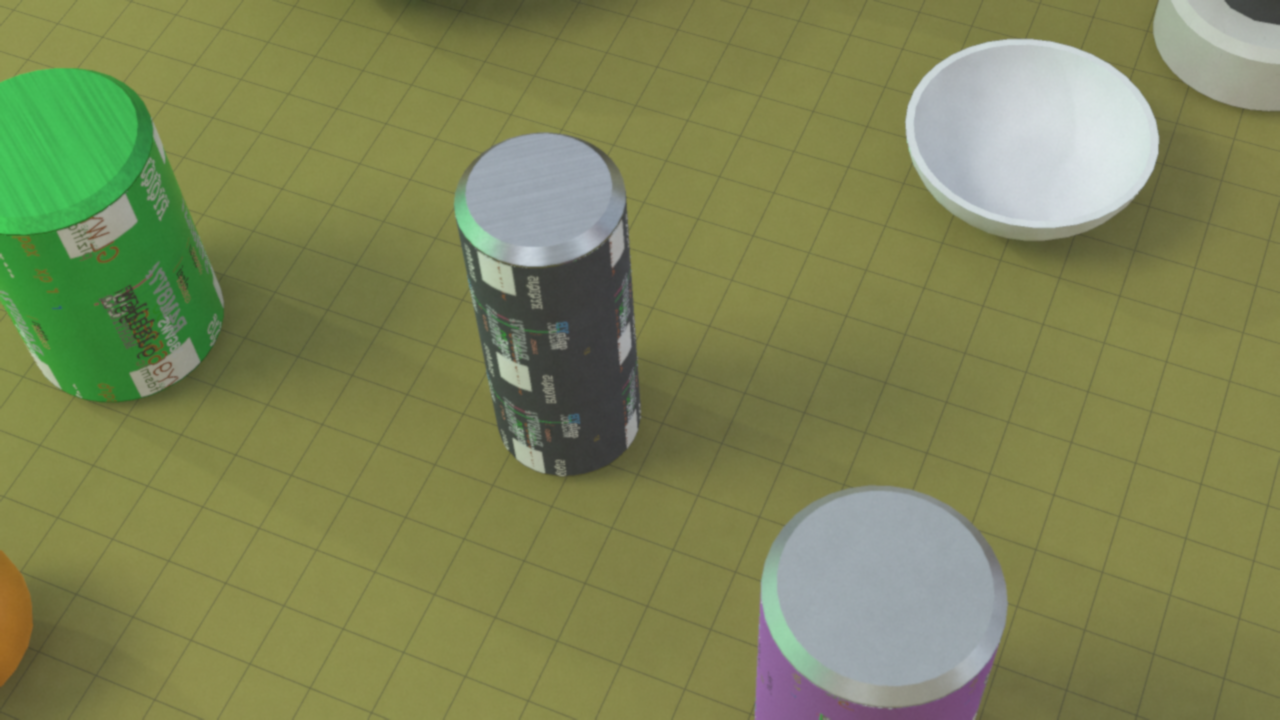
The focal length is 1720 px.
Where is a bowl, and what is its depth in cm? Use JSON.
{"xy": [1030, 138], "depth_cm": 70.1}
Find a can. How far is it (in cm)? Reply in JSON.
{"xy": [553, 299], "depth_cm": 53.1}
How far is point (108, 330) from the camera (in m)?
0.610
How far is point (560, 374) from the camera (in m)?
0.565
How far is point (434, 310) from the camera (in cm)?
66.9
